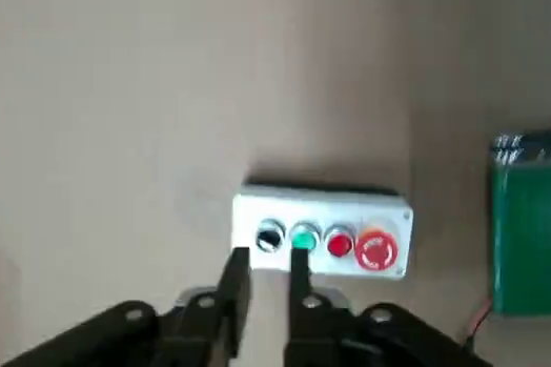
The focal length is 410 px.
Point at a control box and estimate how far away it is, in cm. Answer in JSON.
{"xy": [355, 231], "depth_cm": 38.5}
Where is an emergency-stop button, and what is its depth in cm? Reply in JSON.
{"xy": [376, 249], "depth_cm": 36.8}
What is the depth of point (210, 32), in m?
0.422
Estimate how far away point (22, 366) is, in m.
0.087
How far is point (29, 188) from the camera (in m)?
0.456
